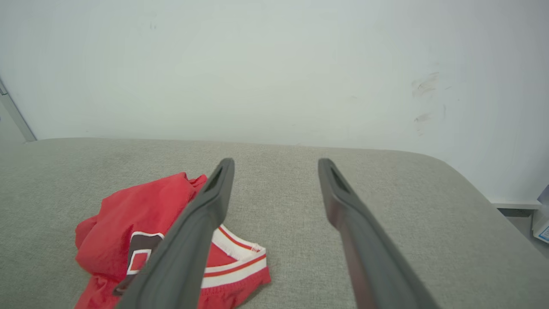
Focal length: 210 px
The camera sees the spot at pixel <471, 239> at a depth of 25.9 centimeters.
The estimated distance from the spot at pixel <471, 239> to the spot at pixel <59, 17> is 105.2 centimeters.
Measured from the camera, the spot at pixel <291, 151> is 45.5 centimeters away.
